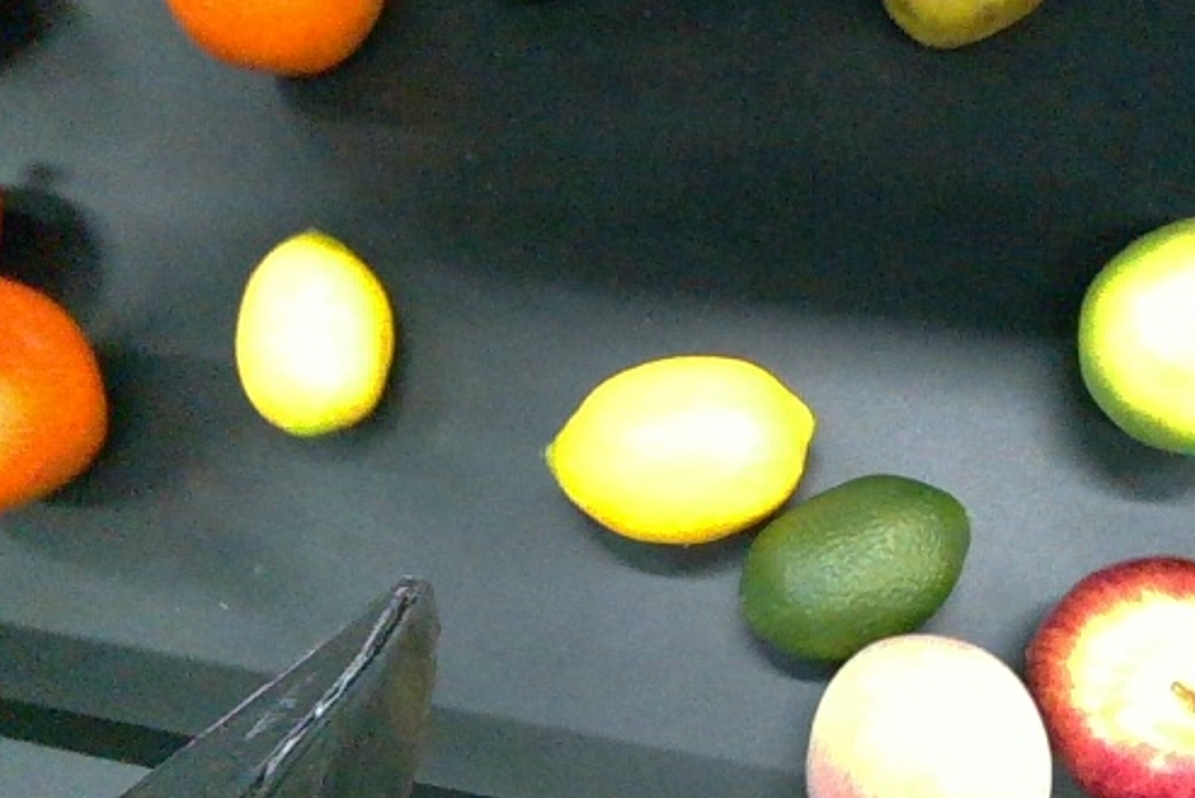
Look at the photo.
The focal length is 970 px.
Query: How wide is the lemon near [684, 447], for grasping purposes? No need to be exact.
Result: 77 millimetres.
